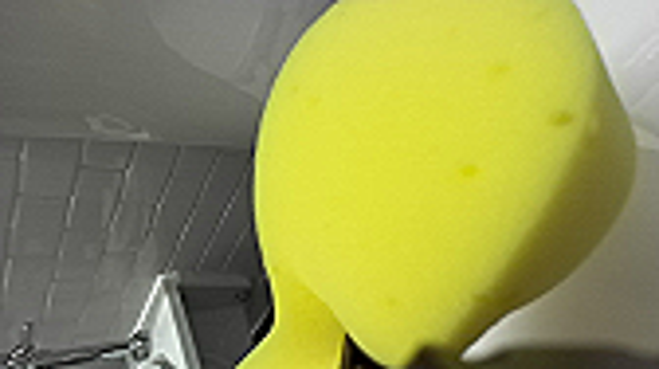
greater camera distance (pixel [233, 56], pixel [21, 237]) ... pixel [21, 237]
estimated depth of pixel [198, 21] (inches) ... 15.9
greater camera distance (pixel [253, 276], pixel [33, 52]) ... pixel [253, 276]
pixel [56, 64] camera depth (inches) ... 14.8
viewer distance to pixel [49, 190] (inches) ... 24.8
